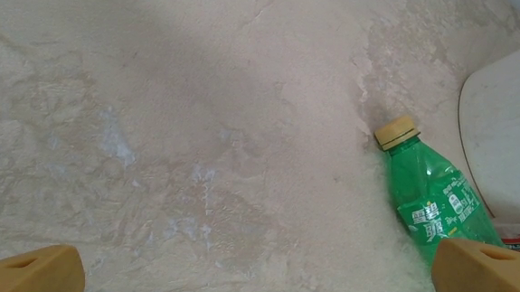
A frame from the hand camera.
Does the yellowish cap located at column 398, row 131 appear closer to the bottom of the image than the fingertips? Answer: No.
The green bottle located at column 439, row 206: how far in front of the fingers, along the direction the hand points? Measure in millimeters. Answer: 135 mm.
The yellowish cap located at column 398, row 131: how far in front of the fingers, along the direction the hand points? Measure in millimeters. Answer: 179 mm.
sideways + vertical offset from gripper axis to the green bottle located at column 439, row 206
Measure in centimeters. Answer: Right 13.4 cm, down 9.0 cm.
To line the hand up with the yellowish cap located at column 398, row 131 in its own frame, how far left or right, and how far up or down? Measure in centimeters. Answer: Right 11.3 cm, down 5.1 cm.
